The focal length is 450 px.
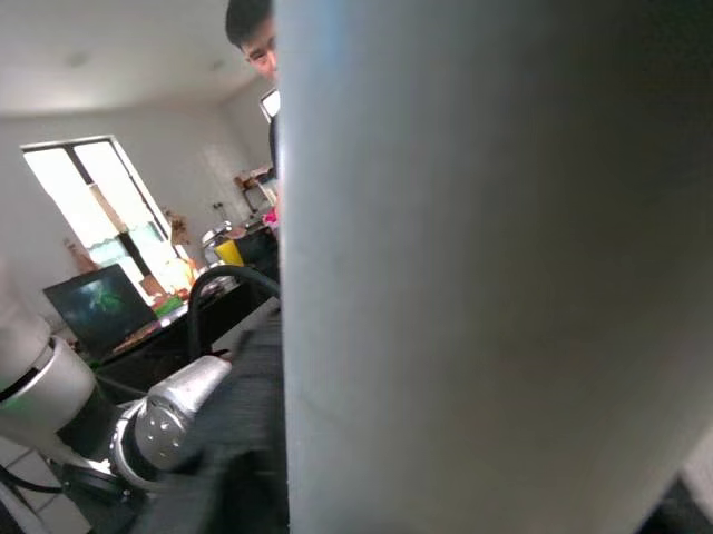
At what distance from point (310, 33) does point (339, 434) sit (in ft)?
0.178

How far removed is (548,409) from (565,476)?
12mm

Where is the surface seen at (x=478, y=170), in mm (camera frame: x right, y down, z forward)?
(13, -10, 49)

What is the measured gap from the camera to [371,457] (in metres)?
0.061

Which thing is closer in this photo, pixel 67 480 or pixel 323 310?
pixel 323 310

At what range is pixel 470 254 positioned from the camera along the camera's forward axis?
0.051 metres

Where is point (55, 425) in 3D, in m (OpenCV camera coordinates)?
(-0.204, 0.107, 0.303)

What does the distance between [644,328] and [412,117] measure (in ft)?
0.117

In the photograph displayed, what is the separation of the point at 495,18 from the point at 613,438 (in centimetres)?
5.1

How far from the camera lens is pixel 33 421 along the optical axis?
296 mm

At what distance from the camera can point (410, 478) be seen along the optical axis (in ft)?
0.200

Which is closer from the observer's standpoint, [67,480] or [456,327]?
[456,327]

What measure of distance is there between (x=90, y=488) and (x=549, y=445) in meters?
0.350

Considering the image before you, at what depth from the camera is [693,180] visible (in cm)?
4.8

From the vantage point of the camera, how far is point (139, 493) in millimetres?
300

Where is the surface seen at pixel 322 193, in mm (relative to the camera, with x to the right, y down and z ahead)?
(-5, -10, 62)

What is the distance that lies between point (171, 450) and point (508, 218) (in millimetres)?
299

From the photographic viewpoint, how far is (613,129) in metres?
0.047

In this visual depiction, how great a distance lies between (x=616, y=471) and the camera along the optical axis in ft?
0.195

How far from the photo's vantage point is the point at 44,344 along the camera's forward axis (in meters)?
0.298

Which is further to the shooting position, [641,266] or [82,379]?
[82,379]
